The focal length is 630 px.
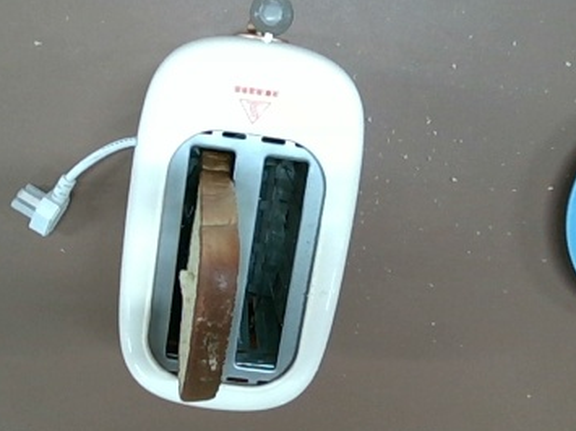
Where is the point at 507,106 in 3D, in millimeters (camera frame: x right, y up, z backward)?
(178, 89, -518)

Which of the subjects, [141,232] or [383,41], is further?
[383,41]

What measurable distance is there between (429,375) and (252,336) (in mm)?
250

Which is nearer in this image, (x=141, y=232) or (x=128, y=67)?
(x=141, y=232)

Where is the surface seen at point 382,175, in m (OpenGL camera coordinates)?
(0.077, 0.033, -0.522)

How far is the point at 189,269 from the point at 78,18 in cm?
25.1

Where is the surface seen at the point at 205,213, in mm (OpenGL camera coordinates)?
(-41, 1, -308)

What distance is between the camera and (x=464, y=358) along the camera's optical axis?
0.57 m

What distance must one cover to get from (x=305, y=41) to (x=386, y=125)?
0.308ft

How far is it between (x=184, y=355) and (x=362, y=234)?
0.821 feet

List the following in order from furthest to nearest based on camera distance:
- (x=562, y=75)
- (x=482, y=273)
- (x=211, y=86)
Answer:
(x=482, y=273) → (x=562, y=75) → (x=211, y=86)

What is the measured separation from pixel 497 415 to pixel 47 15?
51.7cm

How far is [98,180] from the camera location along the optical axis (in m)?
0.50

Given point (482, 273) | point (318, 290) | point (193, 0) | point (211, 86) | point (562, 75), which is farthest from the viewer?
point (482, 273)

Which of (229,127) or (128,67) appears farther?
(128,67)

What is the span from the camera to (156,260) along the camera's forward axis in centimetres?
35.5

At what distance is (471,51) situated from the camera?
1.656 feet

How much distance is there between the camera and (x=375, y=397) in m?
0.57

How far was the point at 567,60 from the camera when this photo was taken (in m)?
0.51

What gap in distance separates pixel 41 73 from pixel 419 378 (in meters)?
0.41

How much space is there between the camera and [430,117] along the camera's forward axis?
51.4cm

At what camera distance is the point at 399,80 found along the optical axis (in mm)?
505

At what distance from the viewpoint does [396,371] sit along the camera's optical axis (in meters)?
0.57
